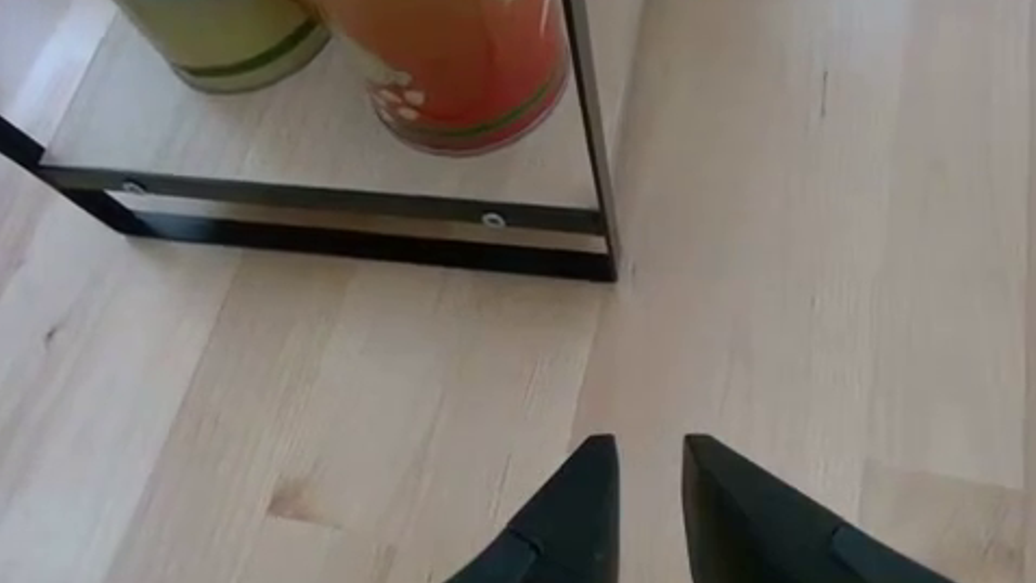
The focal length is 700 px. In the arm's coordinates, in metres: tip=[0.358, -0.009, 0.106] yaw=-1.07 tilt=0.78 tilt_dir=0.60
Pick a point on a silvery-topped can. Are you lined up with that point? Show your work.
Silvery-topped can: pixel (222, 20)
Going straight down, the gripper lands at: (662, 566)
Error right in the picture ≈ -0.129 m
Error up in the picture ≈ 0.153 m
Picture right, in the arm's axes = (cos(yaw), sin(yaw)) = (cos(-1.07), sin(-1.07)) = (0.480, -0.877)
Picture up, in the arm's axes = (-sin(yaw), cos(yaw)) = (0.877, 0.480)
Move = error right · picture right + error up · picture up = -0.129 · (0.480, -0.877) + 0.153 · (0.877, 0.480) = (0.072, 0.187) m
New position = tip + move = (0.358, -0.009) + (0.072, 0.187) = (0.430, 0.178) m
Length of the move = √(0.072² + 0.187²) = 0.200 m
Lined up (within 0.02 m)? 0.200 ≥ 0.02, so no
